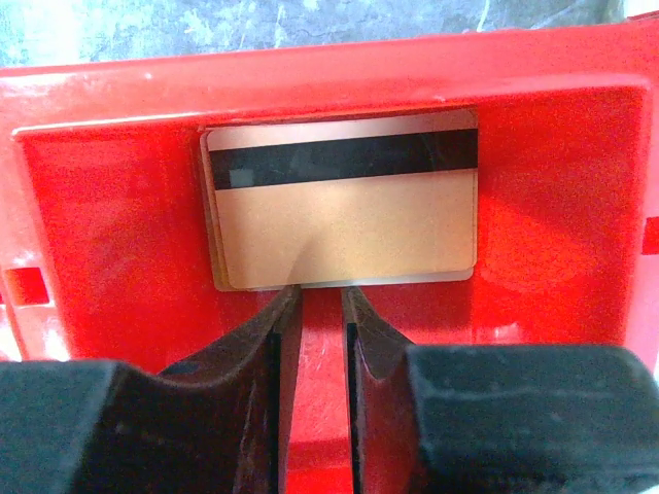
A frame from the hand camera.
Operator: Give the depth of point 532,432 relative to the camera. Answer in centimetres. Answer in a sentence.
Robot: Seen from the camera, point 532,432 lies at a depth of 3.0 centimetres.
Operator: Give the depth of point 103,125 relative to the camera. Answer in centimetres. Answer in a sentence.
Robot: Seen from the camera, point 103,125 lies at a depth of 8.1 centimetres.
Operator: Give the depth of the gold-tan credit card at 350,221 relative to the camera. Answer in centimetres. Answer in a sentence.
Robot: Seen from the camera, the gold-tan credit card at 350,221 lies at a depth of 13.8 centimetres.
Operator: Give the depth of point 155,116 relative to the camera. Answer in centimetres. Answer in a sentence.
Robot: Seen from the camera, point 155,116 lies at a depth of 7.9 centimetres.
